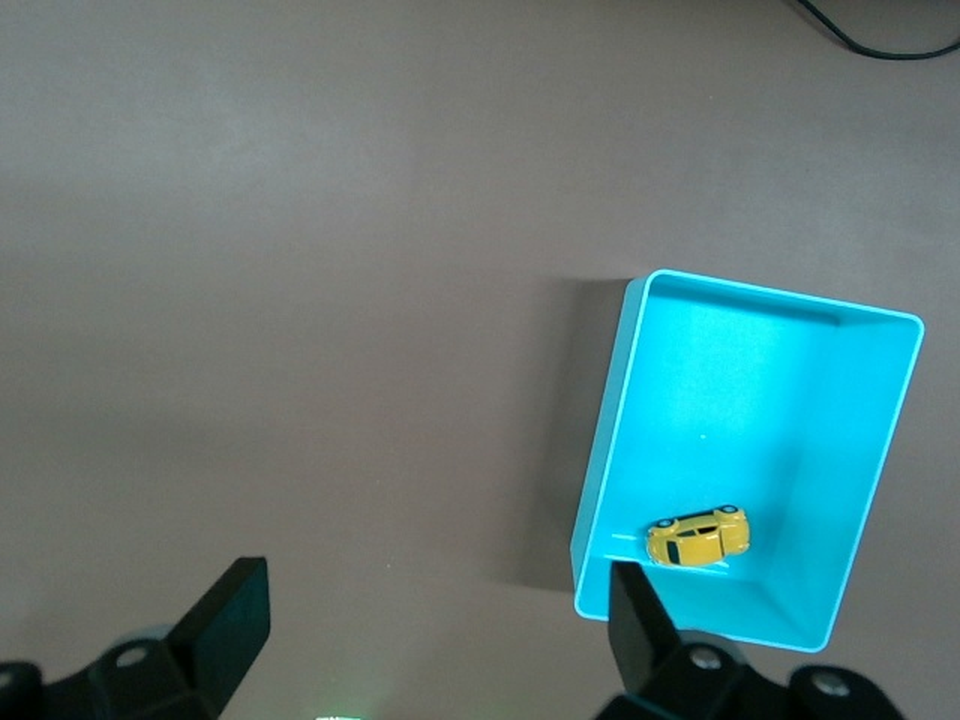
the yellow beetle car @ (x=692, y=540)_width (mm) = 48
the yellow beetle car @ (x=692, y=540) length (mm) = 106
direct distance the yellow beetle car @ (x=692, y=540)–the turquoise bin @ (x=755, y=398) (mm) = 159
